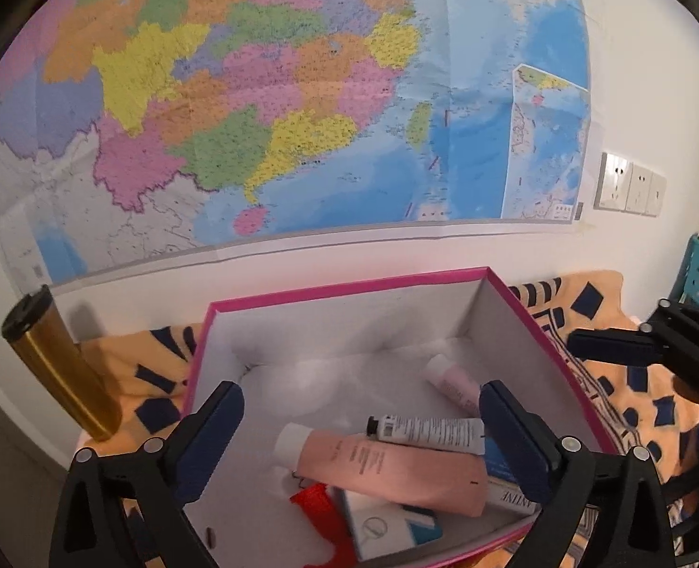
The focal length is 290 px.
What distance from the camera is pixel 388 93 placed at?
22.1cm

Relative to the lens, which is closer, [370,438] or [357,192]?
[370,438]

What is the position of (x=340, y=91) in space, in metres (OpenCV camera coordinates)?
(-0.010, -0.171, 0.217)

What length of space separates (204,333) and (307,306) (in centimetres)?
10.3

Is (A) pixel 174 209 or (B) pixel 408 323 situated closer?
(A) pixel 174 209

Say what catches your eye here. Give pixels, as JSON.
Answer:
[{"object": "orange cloth", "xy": [644, 393]}]

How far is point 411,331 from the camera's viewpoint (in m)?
0.324

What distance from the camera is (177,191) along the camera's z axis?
0.245 m

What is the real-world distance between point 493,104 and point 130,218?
40.2 cm

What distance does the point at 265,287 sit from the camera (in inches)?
12.54

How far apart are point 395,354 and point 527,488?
0.902 feet

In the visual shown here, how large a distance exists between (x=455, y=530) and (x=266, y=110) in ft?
1.294

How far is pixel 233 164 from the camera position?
0.792 ft

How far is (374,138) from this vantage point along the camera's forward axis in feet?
0.801

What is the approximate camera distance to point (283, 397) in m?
0.292

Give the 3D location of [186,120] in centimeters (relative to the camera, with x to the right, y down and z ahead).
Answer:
(-15.3, -15.4, 20.9)

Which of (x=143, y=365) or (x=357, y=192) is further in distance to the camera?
(x=143, y=365)

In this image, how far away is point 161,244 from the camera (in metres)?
0.272
